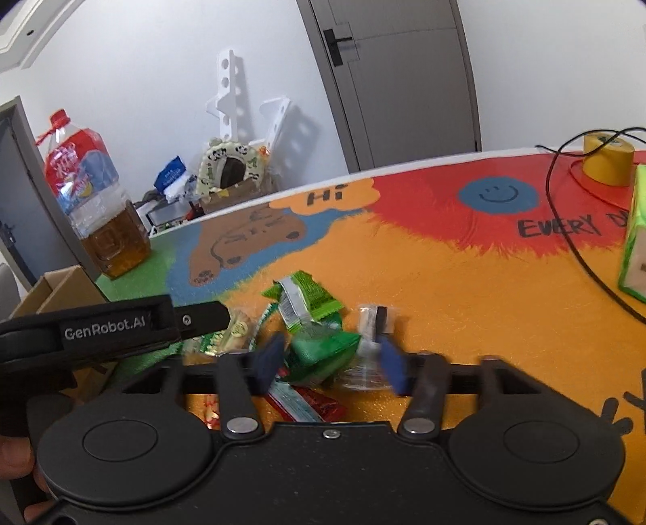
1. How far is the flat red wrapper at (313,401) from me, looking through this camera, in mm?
Estimated at 155 millimeters.
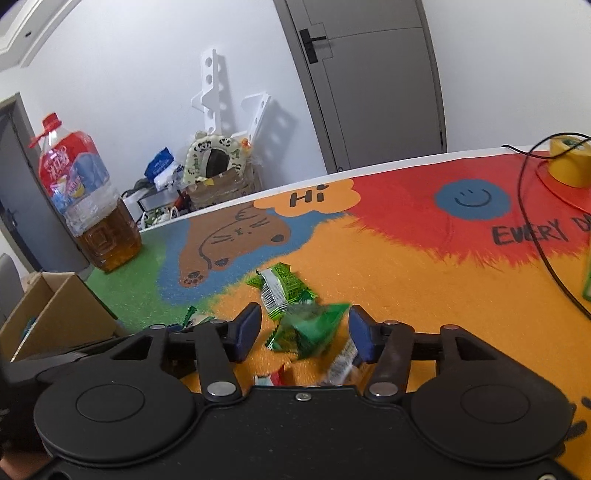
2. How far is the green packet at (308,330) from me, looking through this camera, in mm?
Estimated at 133 millimeters.
